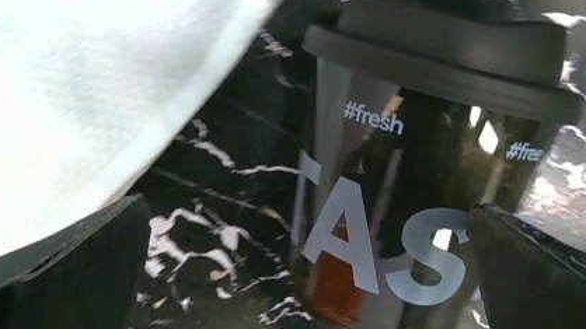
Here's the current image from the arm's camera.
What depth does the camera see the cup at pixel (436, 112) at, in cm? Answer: approx. 14.5 centimetres
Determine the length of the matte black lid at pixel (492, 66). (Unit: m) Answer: approx. 0.074 metres
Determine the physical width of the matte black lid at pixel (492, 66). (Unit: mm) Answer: approx. 22 millimetres
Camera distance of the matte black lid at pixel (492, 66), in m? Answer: approx. 0.144 metres
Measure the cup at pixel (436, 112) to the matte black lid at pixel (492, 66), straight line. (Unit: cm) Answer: approx. 1.9 centimetres
